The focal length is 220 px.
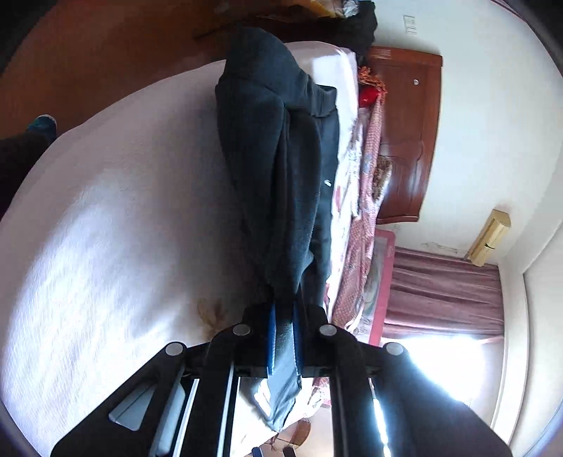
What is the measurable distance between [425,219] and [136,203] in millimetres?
2555

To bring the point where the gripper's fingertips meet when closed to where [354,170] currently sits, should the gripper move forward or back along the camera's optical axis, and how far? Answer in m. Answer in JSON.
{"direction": "forward", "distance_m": 0.728}

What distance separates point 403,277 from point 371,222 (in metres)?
1.53

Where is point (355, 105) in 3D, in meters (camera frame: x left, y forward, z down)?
(-0.345, 0.809, -0.592)

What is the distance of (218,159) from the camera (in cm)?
11.7

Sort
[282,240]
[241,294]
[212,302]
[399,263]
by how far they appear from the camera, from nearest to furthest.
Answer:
[282,240] < [212,302] < [241,294] < [399,263]

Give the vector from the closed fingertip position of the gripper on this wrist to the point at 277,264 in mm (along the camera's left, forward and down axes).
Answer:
(1, -22, -21)

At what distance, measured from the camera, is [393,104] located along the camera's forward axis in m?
1.25

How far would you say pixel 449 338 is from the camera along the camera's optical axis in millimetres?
1588

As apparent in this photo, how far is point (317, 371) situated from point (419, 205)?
2330 mm

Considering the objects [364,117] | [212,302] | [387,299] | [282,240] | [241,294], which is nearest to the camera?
[282,240]

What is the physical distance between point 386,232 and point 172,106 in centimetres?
232.3

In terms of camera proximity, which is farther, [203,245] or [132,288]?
[203,245]

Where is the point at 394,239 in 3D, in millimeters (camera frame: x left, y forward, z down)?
(-1177, 2003, 31)

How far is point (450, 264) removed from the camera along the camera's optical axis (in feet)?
7.00

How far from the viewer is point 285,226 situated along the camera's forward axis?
106 millimetres

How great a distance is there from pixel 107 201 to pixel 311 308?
98mm

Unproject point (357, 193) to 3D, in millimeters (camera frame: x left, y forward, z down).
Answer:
(-394, 1038, -216)

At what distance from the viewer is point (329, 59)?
0.32 metres

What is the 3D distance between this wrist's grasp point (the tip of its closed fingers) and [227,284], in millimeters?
40

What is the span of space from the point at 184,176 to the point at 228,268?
0.234ft

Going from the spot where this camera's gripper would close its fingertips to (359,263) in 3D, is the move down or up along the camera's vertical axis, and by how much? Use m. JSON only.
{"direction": "down", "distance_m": 0.107}

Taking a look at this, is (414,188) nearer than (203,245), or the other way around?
(203,245)

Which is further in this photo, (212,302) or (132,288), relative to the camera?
(212,302)

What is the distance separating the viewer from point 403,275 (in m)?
2.27

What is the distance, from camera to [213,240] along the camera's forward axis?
0.416 ft

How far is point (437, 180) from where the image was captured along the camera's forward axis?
1600mm
